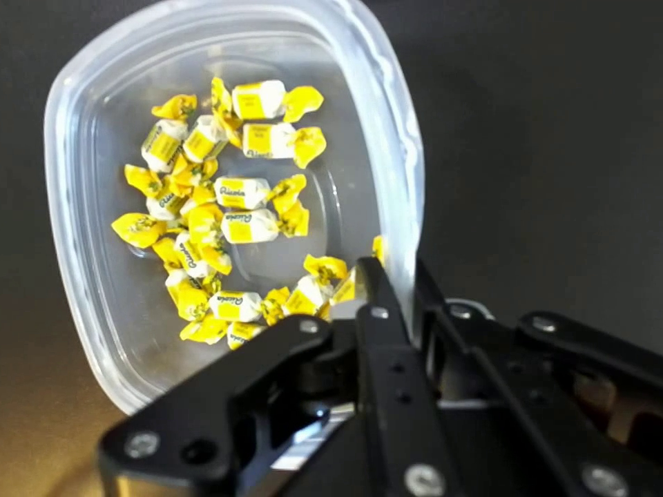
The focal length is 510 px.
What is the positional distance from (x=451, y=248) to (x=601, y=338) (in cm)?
19.6

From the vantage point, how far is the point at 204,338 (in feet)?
0.841

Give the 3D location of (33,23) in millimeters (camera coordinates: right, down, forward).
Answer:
(-189, -143, 312)

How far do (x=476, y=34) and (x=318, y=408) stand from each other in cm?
23.5

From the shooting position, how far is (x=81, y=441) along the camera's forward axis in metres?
0.399

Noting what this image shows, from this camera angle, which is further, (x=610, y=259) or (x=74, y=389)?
(x=74, y=389)

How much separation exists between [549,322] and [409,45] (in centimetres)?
20.9

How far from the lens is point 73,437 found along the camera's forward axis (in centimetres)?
39.9

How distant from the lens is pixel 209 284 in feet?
0.857

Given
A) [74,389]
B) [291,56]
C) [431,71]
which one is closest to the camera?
[291,56]

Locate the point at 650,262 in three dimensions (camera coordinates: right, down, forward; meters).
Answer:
(0.182, 0.008, 0.301)

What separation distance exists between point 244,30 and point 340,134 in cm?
6.4

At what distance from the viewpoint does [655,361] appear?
0.364ft

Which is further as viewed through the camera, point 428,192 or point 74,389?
point 74,389

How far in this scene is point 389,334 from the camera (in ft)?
0.388

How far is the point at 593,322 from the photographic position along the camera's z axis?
0.315 m

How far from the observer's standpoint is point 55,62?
0.317 m
